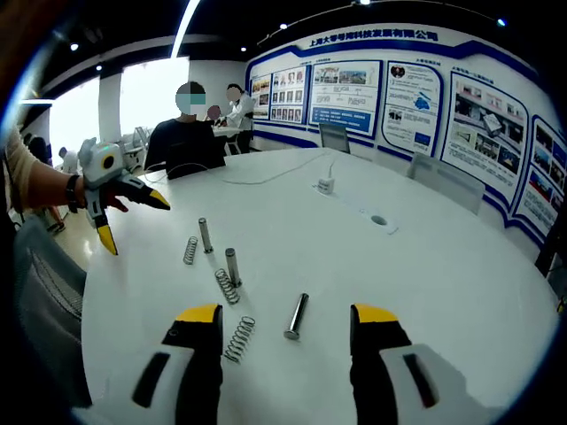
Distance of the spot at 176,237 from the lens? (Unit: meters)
About 0.292m
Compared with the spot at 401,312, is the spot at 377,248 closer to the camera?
No
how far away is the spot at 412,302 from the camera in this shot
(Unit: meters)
About 0.203m
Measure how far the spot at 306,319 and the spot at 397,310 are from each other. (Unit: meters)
About 0.125m
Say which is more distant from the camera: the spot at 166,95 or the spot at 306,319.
The spot at 166,95
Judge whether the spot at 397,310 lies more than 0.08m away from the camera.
Yes
